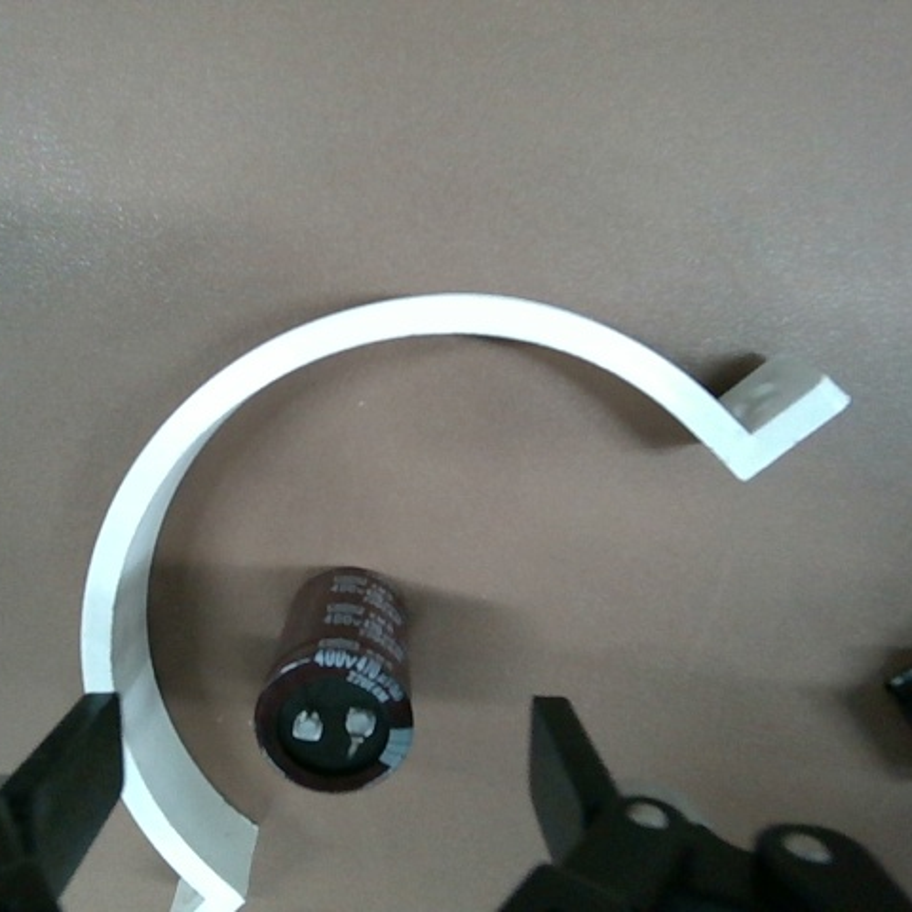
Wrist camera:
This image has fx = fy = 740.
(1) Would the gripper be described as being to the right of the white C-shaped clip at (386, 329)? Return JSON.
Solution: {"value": false}
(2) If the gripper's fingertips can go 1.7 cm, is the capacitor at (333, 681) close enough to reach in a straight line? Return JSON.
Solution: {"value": false}
